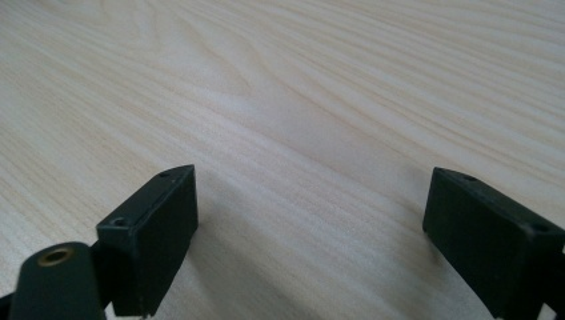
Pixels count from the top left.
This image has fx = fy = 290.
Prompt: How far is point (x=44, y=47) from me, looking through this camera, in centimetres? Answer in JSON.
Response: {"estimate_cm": 14.8}

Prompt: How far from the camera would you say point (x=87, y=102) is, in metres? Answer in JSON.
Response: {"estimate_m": 0.130}

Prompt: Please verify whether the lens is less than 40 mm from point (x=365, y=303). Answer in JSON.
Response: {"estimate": false}

